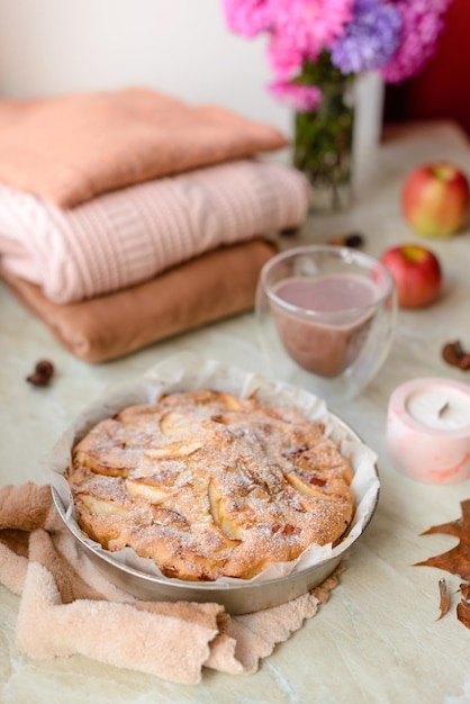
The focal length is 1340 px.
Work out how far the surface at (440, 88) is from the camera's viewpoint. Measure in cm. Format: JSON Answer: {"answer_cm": 167.2}
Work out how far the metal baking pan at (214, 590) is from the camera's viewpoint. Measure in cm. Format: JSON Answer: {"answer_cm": 86.6}
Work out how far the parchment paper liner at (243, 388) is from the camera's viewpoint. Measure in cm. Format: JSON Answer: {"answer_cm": 104.1}
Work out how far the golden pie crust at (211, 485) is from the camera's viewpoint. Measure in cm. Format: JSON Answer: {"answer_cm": 92.0}
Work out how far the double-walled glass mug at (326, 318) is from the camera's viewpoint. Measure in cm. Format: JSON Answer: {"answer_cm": 105.8}
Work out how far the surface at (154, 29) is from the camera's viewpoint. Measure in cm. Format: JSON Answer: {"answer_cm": 141.9}
